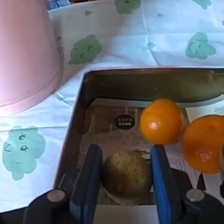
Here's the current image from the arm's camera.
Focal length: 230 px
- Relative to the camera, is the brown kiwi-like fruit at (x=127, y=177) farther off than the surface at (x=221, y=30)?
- no
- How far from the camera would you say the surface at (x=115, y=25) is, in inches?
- approx. 13.5 inches
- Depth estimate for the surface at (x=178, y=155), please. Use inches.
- approx. 7.2 inches
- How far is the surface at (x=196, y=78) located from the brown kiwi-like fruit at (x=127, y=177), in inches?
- approx. 5.6 inches
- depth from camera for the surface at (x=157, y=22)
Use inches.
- approx. 13.5 inches
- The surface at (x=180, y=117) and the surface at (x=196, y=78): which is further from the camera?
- the surface at (x=196, y=78)
